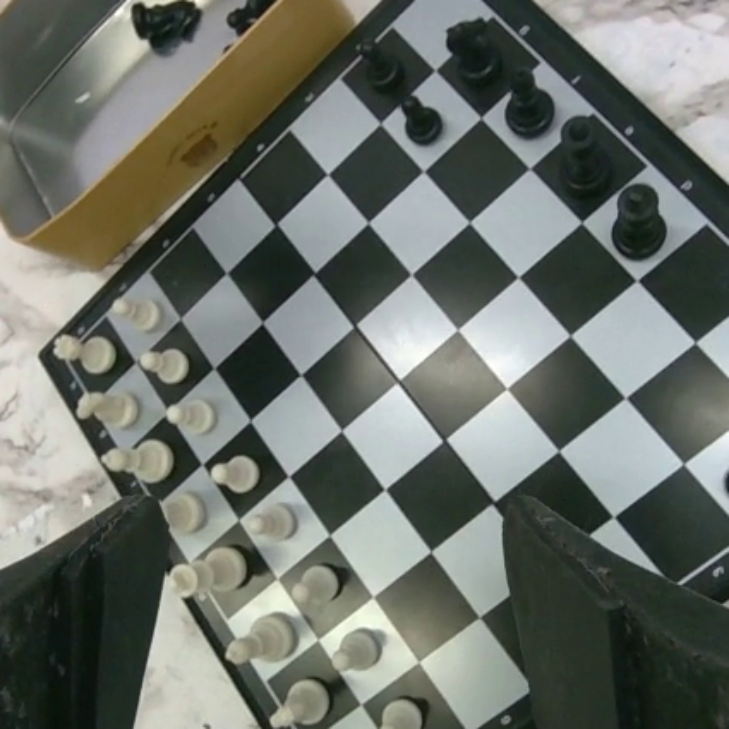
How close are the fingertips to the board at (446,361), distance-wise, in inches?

6.6

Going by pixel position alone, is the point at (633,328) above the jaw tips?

yes

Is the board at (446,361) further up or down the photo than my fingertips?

up

